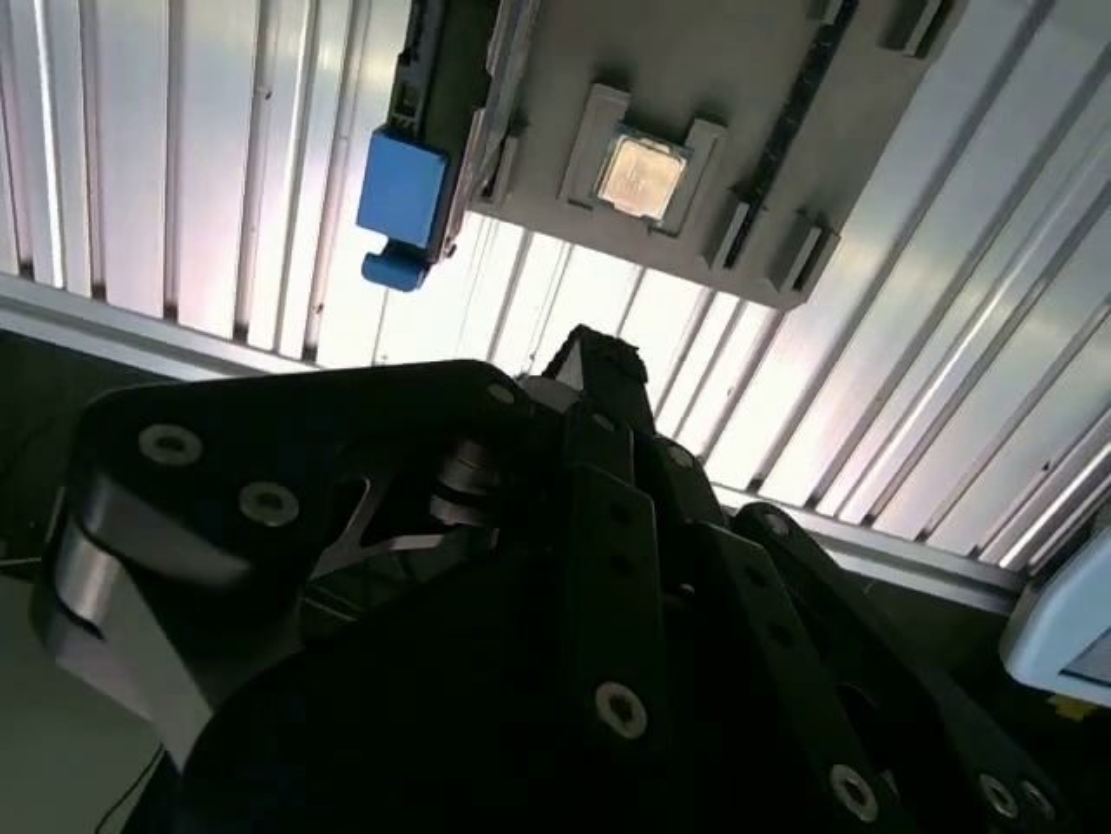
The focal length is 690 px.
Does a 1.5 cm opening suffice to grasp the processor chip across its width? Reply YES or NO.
NO

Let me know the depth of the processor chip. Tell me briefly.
Depth: 31.4 cm.

